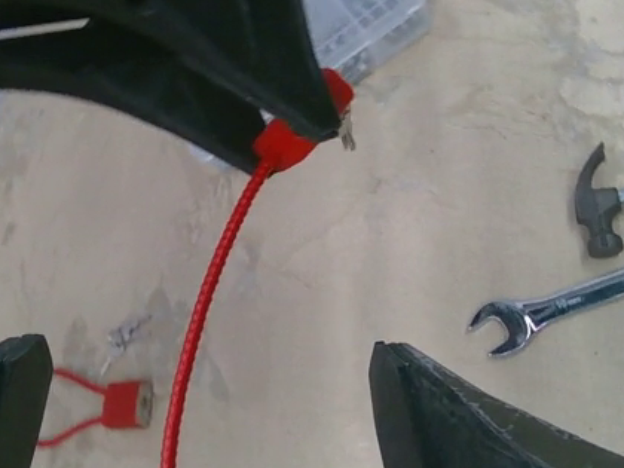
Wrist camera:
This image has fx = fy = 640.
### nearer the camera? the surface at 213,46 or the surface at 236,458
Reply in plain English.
The surface at 213,46 is nearer.

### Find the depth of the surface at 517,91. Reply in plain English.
The depth is 43.8 cm.

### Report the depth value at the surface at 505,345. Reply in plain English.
37.6 cm from the camera.

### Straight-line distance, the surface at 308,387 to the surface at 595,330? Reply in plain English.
17.1 cm or so.

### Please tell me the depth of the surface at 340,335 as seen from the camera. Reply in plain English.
Roughly 42.2 cm from the viewpoint.

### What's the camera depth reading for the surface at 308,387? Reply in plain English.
About 41.6 cm from the camera.

